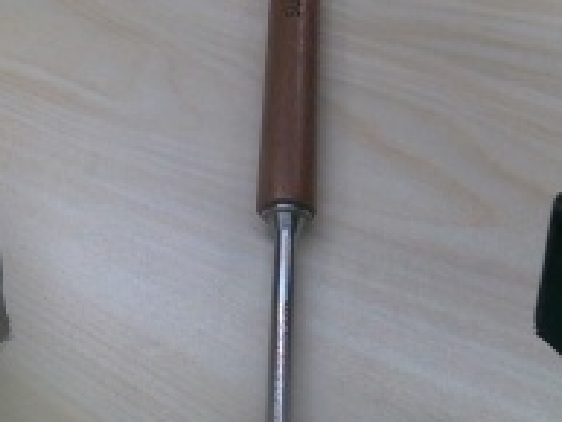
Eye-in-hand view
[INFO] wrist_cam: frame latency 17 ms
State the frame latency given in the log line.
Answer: The frame latency is 17 ms.
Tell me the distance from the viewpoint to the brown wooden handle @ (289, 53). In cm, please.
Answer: 20.0 cm
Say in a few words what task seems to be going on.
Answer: Approaching a handled tool, likely to grasp it
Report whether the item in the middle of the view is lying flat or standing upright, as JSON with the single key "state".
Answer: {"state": "lying flat"}
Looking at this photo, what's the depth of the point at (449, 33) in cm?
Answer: 21.7 cm
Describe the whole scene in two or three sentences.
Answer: A tool with a brown wooden handle and a thin, shiny metal shaft lies on a pale wood-grain surface. It runs from the top to the bottom of the view, with both ends cut off by the frame. Dark shapes, probably gripper fingers, show at the left and right edges.
